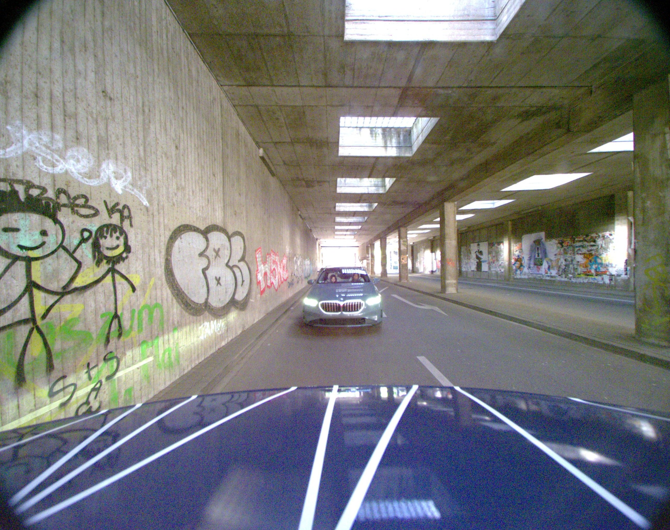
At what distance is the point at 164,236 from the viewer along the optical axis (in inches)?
118

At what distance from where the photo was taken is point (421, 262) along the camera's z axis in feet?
119

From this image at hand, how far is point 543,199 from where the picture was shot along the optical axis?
1271 centimetres

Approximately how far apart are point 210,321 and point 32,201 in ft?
8.92

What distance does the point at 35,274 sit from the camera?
1.69m

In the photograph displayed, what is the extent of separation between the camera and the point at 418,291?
12.8 metres

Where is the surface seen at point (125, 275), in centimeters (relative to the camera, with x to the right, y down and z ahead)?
(-217, 8, 243)

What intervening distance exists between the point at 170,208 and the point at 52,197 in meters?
1.33

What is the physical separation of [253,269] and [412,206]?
10.2 meters

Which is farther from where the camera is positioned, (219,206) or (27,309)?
(219,206)

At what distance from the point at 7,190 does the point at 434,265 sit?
33532mm

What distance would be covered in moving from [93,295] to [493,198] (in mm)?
14739

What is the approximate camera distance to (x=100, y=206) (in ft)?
7.15

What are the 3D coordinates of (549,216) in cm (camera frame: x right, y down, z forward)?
(1314, -312, 1448)

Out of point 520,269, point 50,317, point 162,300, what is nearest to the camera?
point 50,317

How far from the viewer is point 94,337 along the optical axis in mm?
2089

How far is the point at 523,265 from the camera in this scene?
16.6 m

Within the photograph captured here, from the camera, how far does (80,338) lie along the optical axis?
1.98 meters

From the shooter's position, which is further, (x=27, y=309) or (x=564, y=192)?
(x=564, y=192)

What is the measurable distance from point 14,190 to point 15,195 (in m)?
0.04

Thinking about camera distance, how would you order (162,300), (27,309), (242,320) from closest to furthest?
(27,309) → (162,300) → (242,320)

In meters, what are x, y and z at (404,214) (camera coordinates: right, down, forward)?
(4.49, -3.47, 15.56)

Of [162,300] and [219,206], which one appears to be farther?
[219,206]
